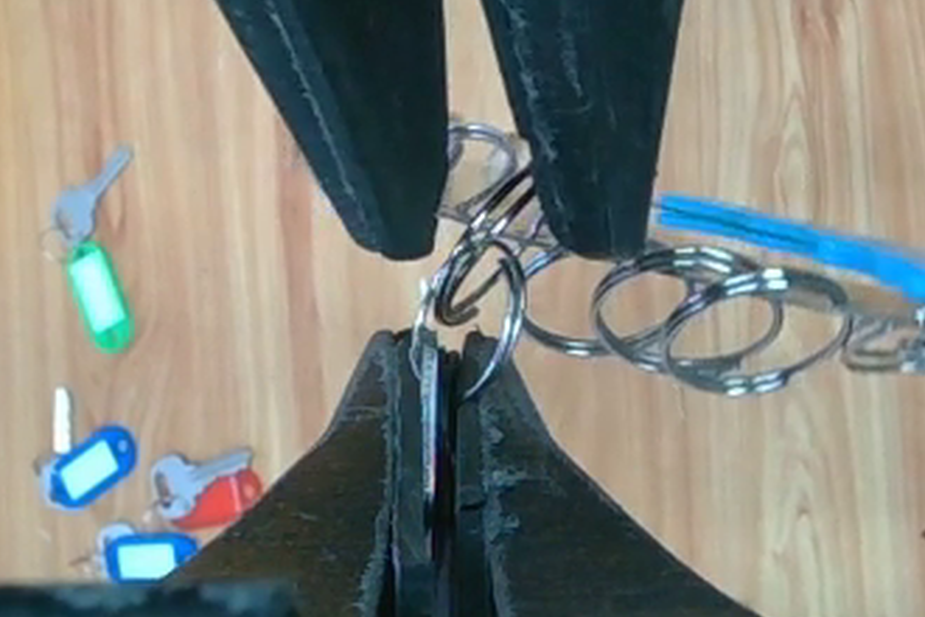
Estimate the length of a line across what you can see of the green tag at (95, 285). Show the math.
True span ≈ 4.8 cm
Edge pixels: (80, 244), (119, 349)
Apparent span = √((119 - 80)² + (349 - 244)²) = 112 px
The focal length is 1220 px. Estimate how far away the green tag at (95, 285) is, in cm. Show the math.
Distance from the camera = focal length × true span / apparent span = 1220 × 4.8 / 112 = 52.3 cm
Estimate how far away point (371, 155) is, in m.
0.121
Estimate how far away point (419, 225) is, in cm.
13.1
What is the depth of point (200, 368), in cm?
49.2
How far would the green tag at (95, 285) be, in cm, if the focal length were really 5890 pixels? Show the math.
Distance from the camera = focal length × true span / apparent span = 5890 × 4.8 / 112 = 252.4 cm
